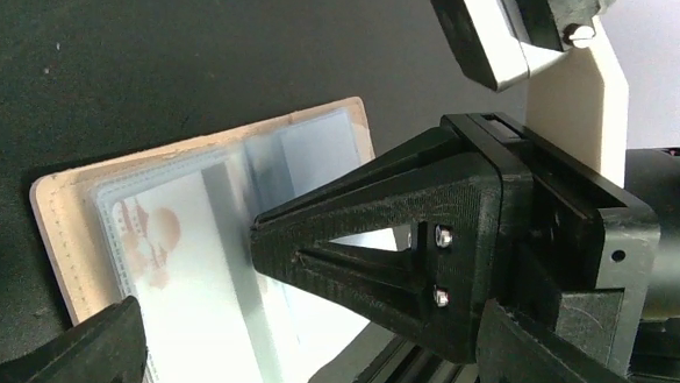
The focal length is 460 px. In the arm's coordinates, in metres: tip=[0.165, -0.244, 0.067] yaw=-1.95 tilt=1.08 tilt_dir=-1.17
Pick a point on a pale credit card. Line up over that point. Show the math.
Pale credit card: at (187, 284)
Where the gripper would land: (152, 313)
Offset right in the picture ≈ 0.011 m
Offset up in the picture ≈ 0.008 m
Picture right, in the arm's axes = (cos(yaw), sin(yaw)) = (cos(-1.95), sin(-1.95)) = (-0.370, -0.929)
Picture up, in the arm's axes = (-sin(yaw), cos(yaw)) = (0.929, -0.370)
Move = offset right × picture right + offset up × picture up = 0.011 × (-0.370, -0.929) + 0.008 × (0.929, -0.370) = (0.003, -0.013) m
Target = tip + move = (0.165, -0.244) + (0.003, -0.013) = (0.168, -0.257) m
Distance to move = √(0.003² + (-0.013)²) = 0.013 m
Lined up to begin with (within 0.02 m)? 0.013 < 0.02, so yes
